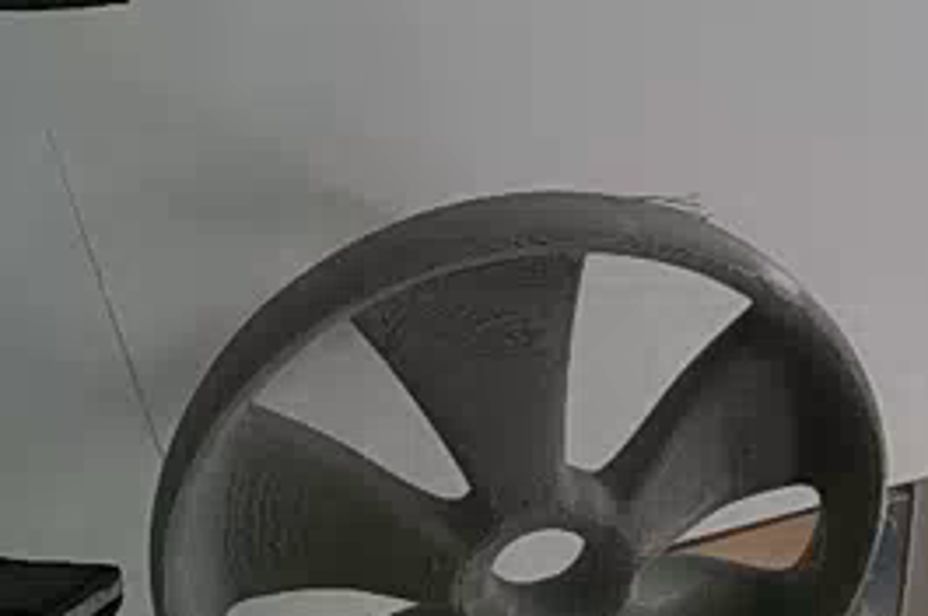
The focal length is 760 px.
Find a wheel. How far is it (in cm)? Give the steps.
Position in the image: (285, 516)
Opposite edges: (173, 444), (880, 444)
Size in pixels = 880 - 173 = 707 px
Physical size: about 26.4 cm
Depth = focal length * physical size / size in pixels = 760 * 26.4 / 707 = 28.4 cm
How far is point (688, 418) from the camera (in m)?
0.31
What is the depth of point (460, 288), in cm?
26.2
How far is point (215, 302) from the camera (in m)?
0.48
